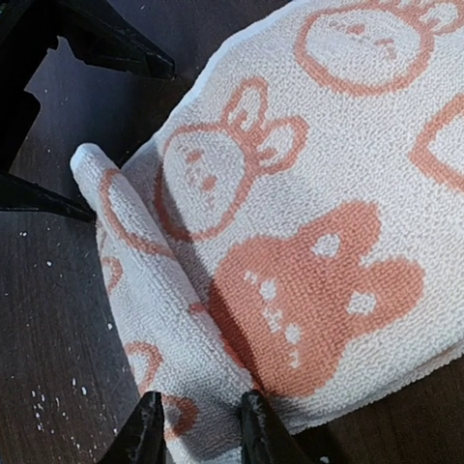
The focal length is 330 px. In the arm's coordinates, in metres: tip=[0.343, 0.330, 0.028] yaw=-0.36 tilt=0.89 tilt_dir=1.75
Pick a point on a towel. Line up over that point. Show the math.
Towel: at (300, 237)
Going straight down, the gripper lands at: (203, 405)
Offset right in the picture ≈ 0.034 m
Offset up in the picture ≈ 0.049 m
Picture right, in the arm's axes = (cos(yaw), sin(yaw)) = (cos(-0.36), sin(-0.36)) = (0.936, -0.352)
Picture up, in the arm's axes = (-sin(yaw), cos(yaw)) = (0.352, 0.936)
Move = offset right × picture right + offset up × picture up = 0.034 × (0.936, -0.352) + 0.049 × (0.352, 0.936) = (0.049, 0.034) m
Target = tip + move = (0.343, 0.330) + (0.049, 0.034) = (0.392, 0.364) m
Length of the move = √(0.049² + 0.034²) = 0.060 m
Lined up before the move (within 0.02 m)? 0.060 ≥ 0.02, so no
